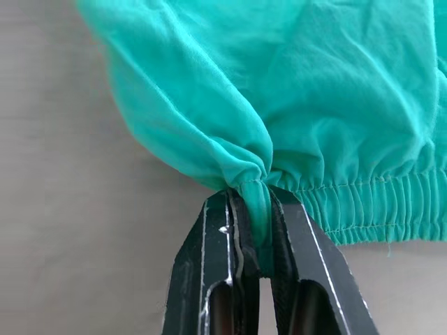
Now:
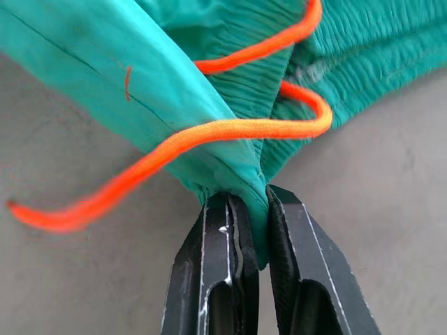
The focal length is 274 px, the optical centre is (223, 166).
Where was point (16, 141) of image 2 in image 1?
[7, 27]
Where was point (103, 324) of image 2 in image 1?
[24, 262]
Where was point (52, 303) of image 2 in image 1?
out of view
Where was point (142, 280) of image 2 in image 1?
[92, 229]
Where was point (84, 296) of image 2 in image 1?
[16, 223]
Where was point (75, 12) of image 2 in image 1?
out of view
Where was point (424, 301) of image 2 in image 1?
out of view
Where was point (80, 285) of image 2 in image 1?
[16, 209]
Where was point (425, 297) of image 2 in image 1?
out of view
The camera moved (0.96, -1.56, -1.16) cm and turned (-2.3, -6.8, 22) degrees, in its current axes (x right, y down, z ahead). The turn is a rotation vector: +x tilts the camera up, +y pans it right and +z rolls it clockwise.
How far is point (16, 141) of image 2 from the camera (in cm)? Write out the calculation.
Match in image 1: (7, 27)
Lens distortion: small
With the camera's turn undone = (7, 27) rotated by (2.3, 6.8, -22) degrees = (18, 105)
Shift in y = 105 − 141 = -36 px
Pixels from centre = 105 − 166 = -61 px
Depth = (focal length × move down − pixels from centre × move ahead) / shift = (274 × (-1.56) − (-61) × (-1.16)) / (-36) = (-427.44 − 70.76) / (-36) = -498.2 / (-36) = 13.8 cm
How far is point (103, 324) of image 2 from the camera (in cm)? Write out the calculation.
Match in image 1: (24, 262)
Lens distortion: small
With the camera's turn undone = (24, 262) rotated by (2.3, 6.8, -22) degrees = (115, 300)
Shift in y = 300 − 324 = -24 px
Pixels from centre = 300 − 166 = 134 px
Depth = (focal length × move down − pixels from centre × move ahead) / shift = (274 × (-1.56) − 134 × (-1.16)) / (-24) = (-427.44 − (-155.44)) / (-24) = -272 / (-24) = 11.3 cm
